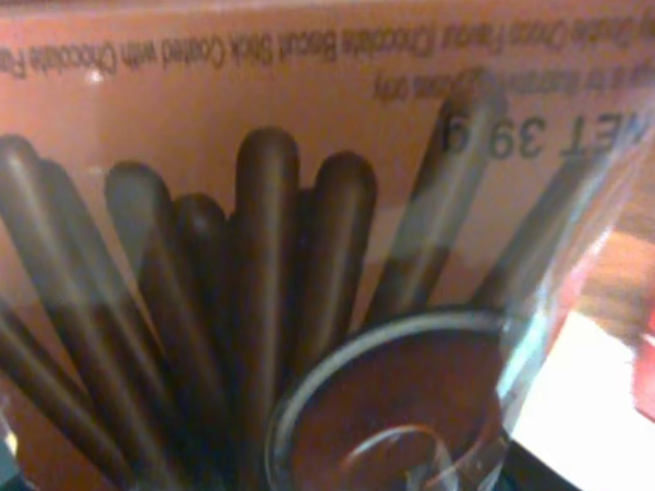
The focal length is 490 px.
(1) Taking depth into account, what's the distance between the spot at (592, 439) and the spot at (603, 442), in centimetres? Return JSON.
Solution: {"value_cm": 0.4}
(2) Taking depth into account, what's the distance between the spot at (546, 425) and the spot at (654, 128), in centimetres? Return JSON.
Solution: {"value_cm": 10.9}
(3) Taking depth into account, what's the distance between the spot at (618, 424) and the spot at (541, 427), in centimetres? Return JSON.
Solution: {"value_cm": 2.6}
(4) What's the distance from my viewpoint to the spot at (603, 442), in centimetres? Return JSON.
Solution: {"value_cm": 18.7}
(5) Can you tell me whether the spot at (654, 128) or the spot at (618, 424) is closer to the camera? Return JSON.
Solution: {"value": "spot at (654, 128)"}
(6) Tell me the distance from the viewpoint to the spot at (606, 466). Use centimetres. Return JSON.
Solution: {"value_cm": 19.5}
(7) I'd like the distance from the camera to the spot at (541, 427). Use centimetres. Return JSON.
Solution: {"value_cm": 18.3}
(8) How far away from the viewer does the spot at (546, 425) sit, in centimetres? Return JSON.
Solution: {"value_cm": 18.3}
